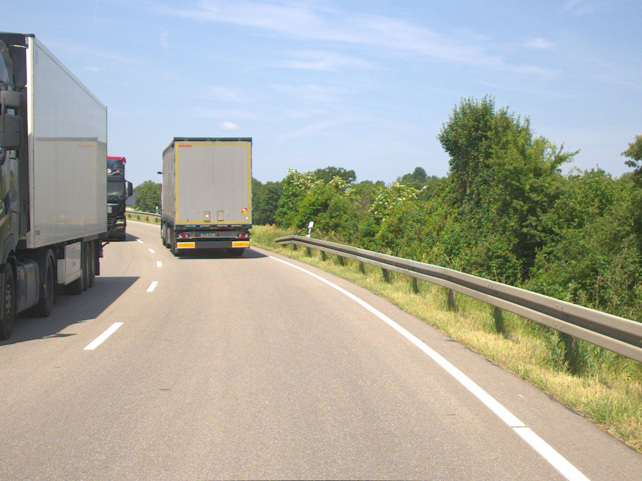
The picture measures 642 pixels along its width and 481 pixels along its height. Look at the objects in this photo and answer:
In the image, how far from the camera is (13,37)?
64.2 ft

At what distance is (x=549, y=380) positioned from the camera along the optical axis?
12.4 meters

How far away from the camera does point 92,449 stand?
9054 mm

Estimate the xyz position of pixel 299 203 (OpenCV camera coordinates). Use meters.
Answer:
(-1.16, -2.02, 75.90)

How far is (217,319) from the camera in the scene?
20.0 meters

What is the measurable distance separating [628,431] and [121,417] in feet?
12.4

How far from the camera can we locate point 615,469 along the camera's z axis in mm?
8462

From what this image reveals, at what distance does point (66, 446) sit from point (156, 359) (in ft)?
18.3

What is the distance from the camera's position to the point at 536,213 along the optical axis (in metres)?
37.0

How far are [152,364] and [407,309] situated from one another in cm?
855

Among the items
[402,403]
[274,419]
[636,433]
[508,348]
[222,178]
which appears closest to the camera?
[636,433]

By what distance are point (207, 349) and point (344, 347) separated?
1.58 m

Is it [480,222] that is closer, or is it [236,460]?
[236,460]

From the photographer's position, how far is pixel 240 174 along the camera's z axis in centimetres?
4409

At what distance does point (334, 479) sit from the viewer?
8141 millimetres

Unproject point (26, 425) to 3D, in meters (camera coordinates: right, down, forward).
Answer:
(-2.18, 1.35, 10.13)

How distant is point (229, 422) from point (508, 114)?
29842 millimetres

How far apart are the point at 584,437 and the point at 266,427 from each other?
7.48 feet

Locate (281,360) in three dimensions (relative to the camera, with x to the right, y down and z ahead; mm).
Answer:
(-422, 1268, 14664)

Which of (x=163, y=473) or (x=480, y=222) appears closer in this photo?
(x=163, y=473)

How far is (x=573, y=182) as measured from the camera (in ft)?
121

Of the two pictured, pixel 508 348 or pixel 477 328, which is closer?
pixel 508 348

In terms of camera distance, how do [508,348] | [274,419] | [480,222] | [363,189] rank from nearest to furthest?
1. [274,419]
2. [508,348]
3. [480,222]
4. [363,189]
